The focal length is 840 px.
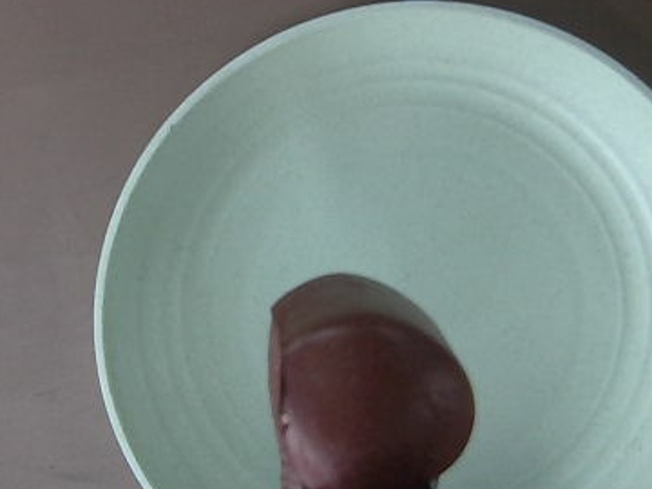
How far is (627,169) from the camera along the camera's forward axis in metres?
0.26

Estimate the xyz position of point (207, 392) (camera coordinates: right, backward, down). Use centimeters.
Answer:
(-4.0, -28.3, 4.9)

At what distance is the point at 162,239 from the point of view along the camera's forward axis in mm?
267

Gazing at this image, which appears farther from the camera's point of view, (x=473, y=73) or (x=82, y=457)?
(x=82, y=457)

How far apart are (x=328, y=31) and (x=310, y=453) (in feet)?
0.45

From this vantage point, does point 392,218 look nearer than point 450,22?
No

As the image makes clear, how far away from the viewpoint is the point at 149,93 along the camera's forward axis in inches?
10.79

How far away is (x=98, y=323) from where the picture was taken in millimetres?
260

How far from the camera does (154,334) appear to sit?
274 mm

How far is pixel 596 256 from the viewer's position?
0.903 feet

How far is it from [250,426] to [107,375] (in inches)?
2.09

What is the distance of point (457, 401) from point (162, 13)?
171 millimetres

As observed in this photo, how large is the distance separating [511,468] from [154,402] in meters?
0.12

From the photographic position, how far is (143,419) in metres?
0.27

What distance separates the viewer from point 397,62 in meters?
0.26

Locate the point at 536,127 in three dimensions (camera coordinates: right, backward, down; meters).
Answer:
(0.067, -0.267, -0.037)

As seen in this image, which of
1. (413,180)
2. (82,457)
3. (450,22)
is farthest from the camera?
(82,457)

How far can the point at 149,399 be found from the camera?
0.27m

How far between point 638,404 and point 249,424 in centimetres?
12.9

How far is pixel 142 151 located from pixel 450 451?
16.2 cm

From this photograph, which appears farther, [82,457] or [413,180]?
[82,457]

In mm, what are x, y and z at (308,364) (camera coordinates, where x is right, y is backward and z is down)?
(-3, -157, 22)

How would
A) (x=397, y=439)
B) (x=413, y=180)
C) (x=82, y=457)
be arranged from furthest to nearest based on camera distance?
(x=82, y=457) → (x=413, y=180) → (x=397, y=439)
